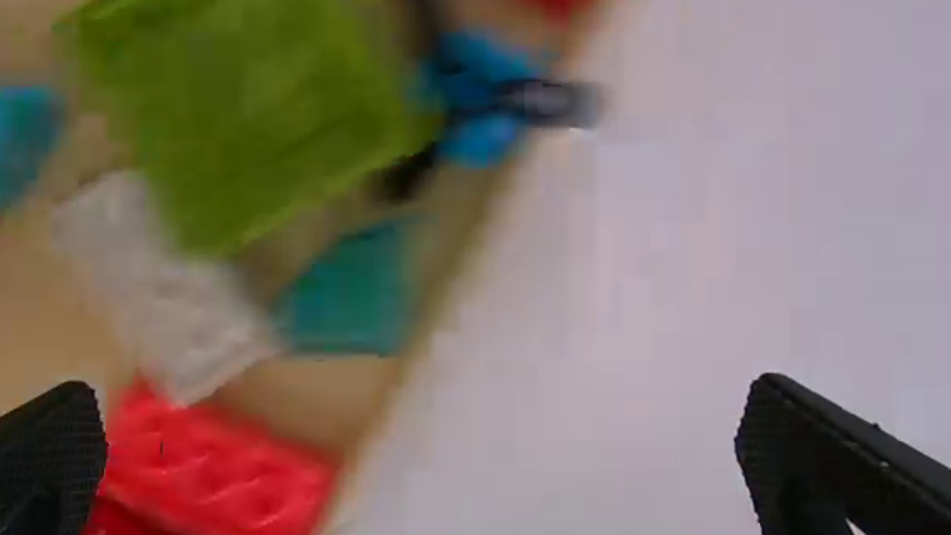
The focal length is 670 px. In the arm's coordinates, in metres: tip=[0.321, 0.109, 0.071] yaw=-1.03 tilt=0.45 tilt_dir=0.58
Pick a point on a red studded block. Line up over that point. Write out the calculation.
Red studded block: at (220, 474)
Spot straight below the gripper: (429, 291)
Error right in the image: about -0.059 m
Error up in the image: about -0.050 m
Image right, in the arm's axes = (cos(yaw), sin(yaw)) = (cos(-1.03), sin(-1.03)) = (0.515, -0.857)
Image up, in the arm's axes = (-sin(yaw), cos(yaw)) = (0.857, 0.515)
Move = error right * image right + error up * image up = -0.059 * (0.515, -0.857) + (-0.050) * (0.857, 0.515) = (-0.073, 0.025) m
Target = tip + move = (0.321, 0.109) + (-0.073, 0.025) = (0.248, 0.134) m
Distance to move = sqrt((-0.073)^2 + 0.025^2) = 0.077 m
Lined up before moving (within 0.02 m)? 0.077 >= 0.02, so no
